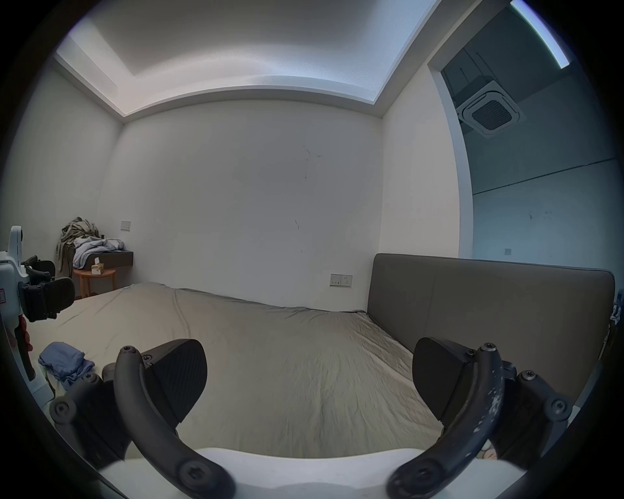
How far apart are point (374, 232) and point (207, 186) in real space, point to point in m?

1.5 m

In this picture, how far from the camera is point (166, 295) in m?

1.1 m

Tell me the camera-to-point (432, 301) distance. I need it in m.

0.7 m

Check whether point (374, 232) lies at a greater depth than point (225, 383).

yes

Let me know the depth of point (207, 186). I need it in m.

1.3 m

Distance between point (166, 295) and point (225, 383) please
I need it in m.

1.0 m

